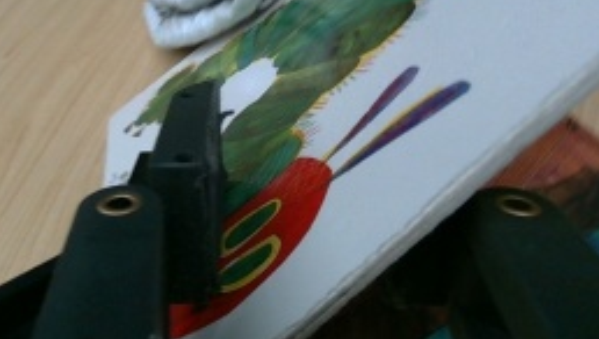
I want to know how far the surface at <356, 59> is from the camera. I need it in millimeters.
128 millimeters
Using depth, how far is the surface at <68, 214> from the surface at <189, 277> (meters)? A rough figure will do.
0.15 meters
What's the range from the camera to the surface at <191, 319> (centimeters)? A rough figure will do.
9 centimeters
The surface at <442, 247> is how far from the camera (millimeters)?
88 millimeters
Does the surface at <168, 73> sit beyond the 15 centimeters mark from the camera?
Yes
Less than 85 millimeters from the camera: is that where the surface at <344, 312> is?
No
